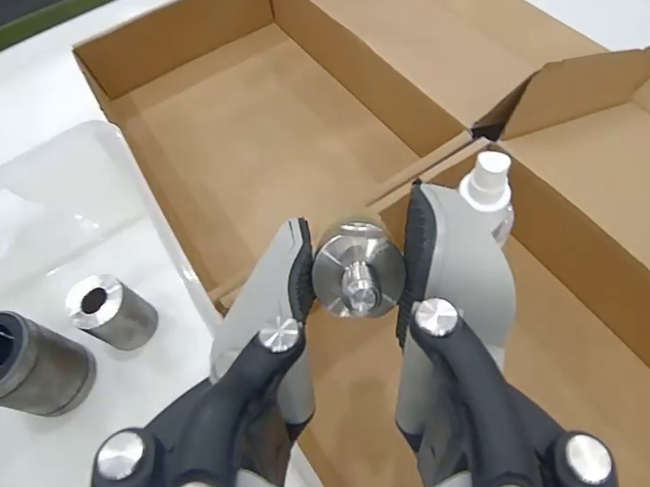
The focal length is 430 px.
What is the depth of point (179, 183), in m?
0.387
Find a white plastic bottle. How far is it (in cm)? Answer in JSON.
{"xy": [490, 192], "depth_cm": 20.8}
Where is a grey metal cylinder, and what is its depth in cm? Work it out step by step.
Location: (113, 311)
Edges: (71, 289), (153, 333)
Size in the image = sqrt((153 - 71)**2 + (333 - 289)**2) = 93 px
True size ~ 6.1 cm
Distance = focal length * true size / size in the image = 430 * 6.1 / 93 = 28.2 cm
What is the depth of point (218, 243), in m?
0.352
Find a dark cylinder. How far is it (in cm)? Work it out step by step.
Location: (18, 363)
Edges: (11, 408), (34, 321)
Size in the image = sqrt((34 - 11)**2 + (408 - 321)**2) = 90 px
True size ~ 5.4 cm
Distance = focal length * true size / size in the image = 430 * 5.4 / 90 = 25.8 cm
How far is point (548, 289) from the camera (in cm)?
31.0
